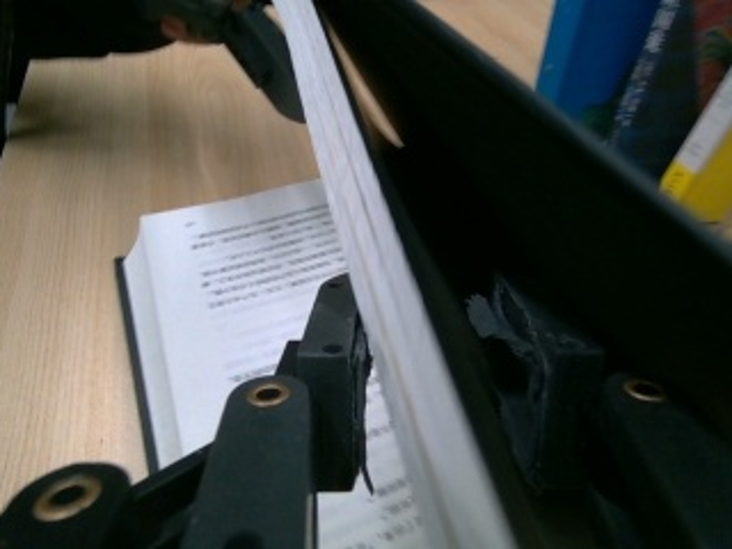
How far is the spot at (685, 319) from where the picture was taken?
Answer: approx. 6.7 cm
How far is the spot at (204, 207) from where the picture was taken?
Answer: approx. 27.9 cm
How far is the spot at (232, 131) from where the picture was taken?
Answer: approx. 33.6 cm
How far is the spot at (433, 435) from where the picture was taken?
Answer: approx. 6.8 cm
